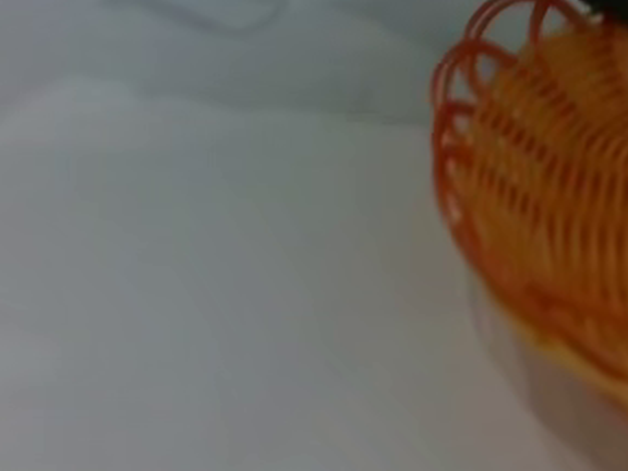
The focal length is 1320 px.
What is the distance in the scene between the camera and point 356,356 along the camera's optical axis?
11.81 inches

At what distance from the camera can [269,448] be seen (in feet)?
0.92

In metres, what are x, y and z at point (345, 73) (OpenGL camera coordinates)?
(0.009, 0.048, -0.388)

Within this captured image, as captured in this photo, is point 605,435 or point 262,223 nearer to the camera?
point 605,435

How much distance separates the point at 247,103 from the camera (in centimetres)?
37.8

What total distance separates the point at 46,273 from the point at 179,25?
0.12m

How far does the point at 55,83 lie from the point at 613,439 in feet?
0.66

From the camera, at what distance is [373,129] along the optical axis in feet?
1.20

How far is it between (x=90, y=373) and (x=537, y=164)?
0.385 ft

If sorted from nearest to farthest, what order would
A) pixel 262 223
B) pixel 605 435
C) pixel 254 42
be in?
1. pixel 605 435
2. pixel 262 223
3. pixel 254 42

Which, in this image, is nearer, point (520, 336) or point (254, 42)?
point (520, 336)

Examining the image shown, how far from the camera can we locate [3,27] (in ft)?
1.38

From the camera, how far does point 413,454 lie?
0.28m

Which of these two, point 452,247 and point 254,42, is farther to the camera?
point 254,42

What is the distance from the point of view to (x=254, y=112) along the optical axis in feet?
1.23

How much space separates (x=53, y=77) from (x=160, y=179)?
6.5cm

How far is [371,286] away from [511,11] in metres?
0.13

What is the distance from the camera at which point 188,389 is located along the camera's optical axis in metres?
0.30

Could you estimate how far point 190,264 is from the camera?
0.33 meters

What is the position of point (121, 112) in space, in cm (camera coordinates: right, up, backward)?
(-5.6, 3.6, -38.0)

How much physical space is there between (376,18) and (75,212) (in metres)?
0.12

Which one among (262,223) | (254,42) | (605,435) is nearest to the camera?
(605,435)

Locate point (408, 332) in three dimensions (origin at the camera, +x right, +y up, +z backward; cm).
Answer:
(2.2, -2.2, -30.4)
